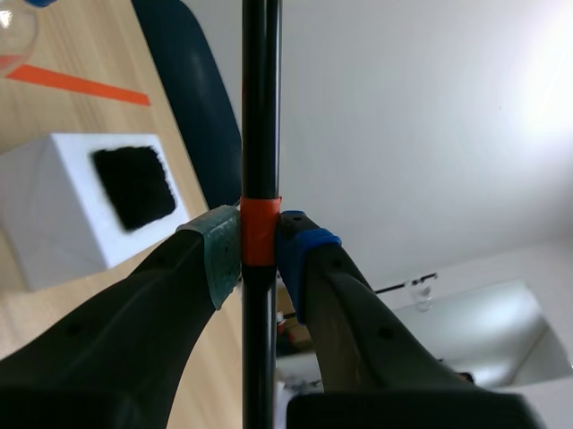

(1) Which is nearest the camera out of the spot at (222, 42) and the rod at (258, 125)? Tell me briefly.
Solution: Looks like the rod at (258, 125).
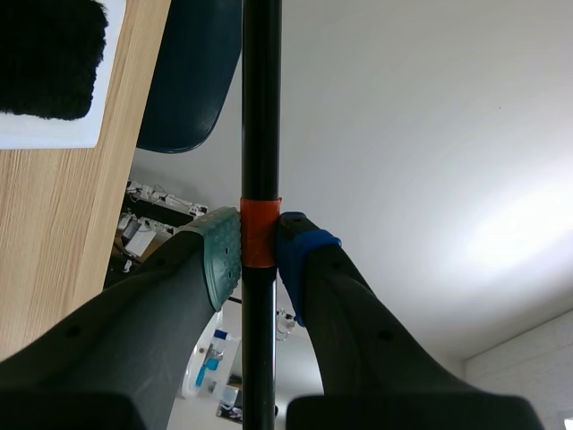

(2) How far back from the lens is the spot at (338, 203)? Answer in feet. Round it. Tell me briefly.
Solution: 5 ft or so.
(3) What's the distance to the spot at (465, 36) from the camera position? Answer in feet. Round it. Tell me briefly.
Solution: Close to 3 ft.
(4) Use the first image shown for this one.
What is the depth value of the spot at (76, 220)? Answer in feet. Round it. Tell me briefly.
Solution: 1 ft, roughly.
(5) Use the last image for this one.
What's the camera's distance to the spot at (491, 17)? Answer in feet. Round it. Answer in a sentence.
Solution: The spot at (491, 17) sits about 3 ft away.
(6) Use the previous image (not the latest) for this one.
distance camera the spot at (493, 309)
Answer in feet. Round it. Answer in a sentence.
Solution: It's roughly 8 ft from the lens.
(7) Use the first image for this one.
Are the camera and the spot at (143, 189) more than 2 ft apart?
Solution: Nope
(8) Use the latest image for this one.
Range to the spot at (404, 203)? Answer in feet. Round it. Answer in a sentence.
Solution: The camera is 5 ft from the spot at (404, 203).
